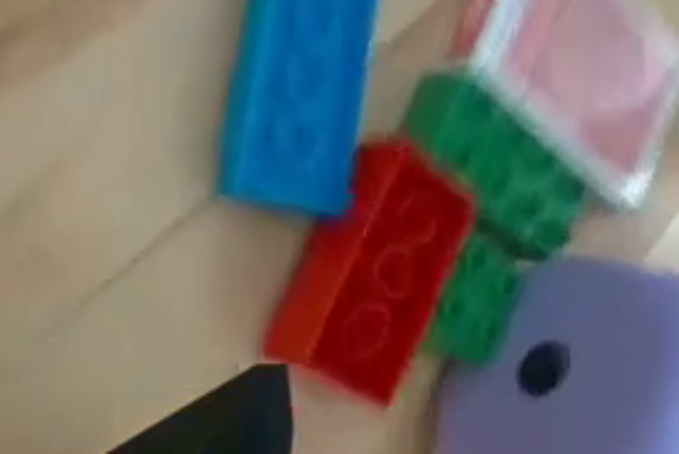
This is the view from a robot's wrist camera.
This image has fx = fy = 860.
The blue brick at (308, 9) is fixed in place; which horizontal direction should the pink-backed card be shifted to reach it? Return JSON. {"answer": "left"}
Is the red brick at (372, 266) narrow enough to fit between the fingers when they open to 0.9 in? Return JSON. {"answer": false}
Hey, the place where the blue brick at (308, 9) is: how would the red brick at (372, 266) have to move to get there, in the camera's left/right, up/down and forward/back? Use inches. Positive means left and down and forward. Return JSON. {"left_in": 0.6, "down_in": -2.5, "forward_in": -0.2}
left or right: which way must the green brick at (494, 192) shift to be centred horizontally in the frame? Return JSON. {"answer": "left"}
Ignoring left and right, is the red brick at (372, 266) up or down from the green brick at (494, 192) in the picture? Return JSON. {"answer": "down"}
